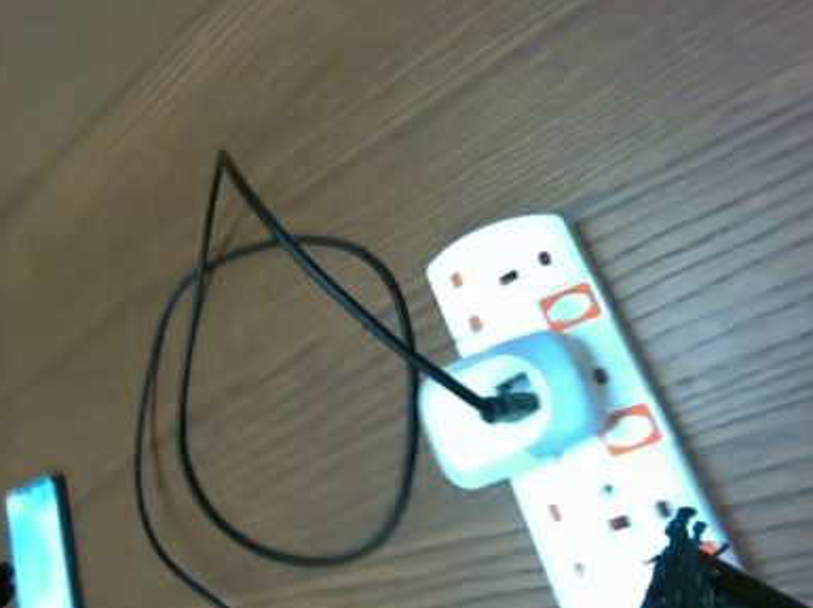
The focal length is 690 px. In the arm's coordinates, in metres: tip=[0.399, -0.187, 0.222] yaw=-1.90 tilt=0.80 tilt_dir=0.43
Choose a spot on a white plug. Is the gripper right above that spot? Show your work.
White plug: pixel (484, 450)
Going straight down, the gripper lands at: (634, 468)
Error right in the picture ≈ -0.047 m
Error up in the picture ≈ 0.006 m
Picture right, in the arm's axes = (cos(yaw), sin(yaw)) = (cos(-1.90), sin(-1.90)) = (-0.323, -0.946)
Picture up, in the arm's axes = (-sin(yaw), cos(yaw)) = (0.946, -0.323)
Move = error right × picture right + error up × picture up = -0.047 × (-0.323, -0.946) + 0.006 × (0.946, -0.323) = (0.021, 0.043) m
Target = tip + move = (0.399, -0.187) + (0.021, 0.043) = (0.420, -0.144) m
Length of the move = √(0.021² + 0.043²) = 0.048 m
Lined up (within 0.02 m)? 0.048 ≥ 0.02, so no
